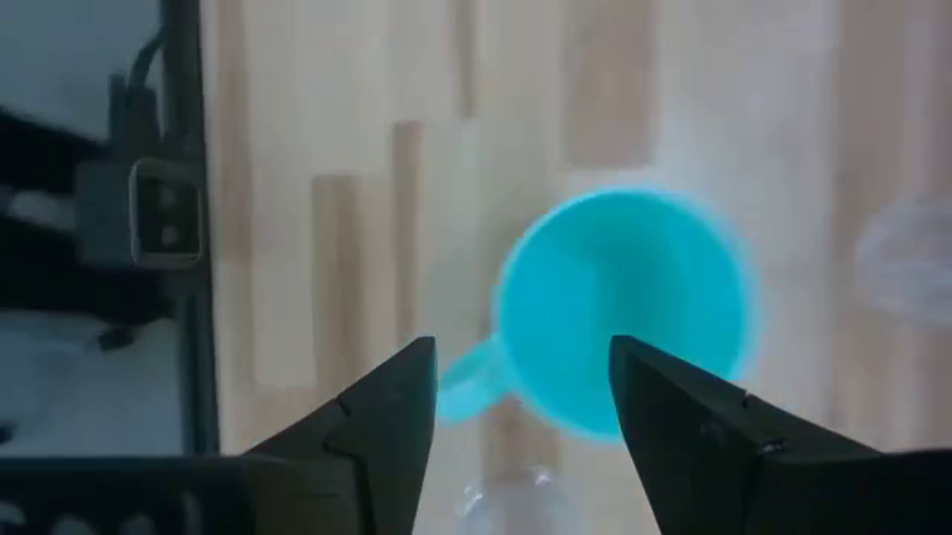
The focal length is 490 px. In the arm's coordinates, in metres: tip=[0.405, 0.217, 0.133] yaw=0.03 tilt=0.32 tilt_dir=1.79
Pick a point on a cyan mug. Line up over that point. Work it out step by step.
Cyan mug: pixel (622, 311)
Spot straight below the gripper: (518, 317)
Offset right in the image ≈ 0.042 m
Offset up in the image ≈ -0.001 m
Image right, in the arm's axes = (cos(yaw), sin(yaw)) = (cos(0.03), sin(0.03)) = (1.000, 0.030)
Image up, in the arm's axes = (-sin(yaw), cos(yaw)) = (-0.030, 1.000)
Move = offset right × image right + offset up × image up = 0.042 × (1.000, 0.030) + (-0.001) × (-0.030, 1.000) = (0.042, 0.000) m
Target = tip + move = (0.405, 0.217) + (0.042, 0.000) = (0.447, 0.217) m
Distance to move = √(0.042² + 0.000²) = 0.042 m
Lined up before the move (within 0.02 m)? 0.042 ≥ 0.02, so no
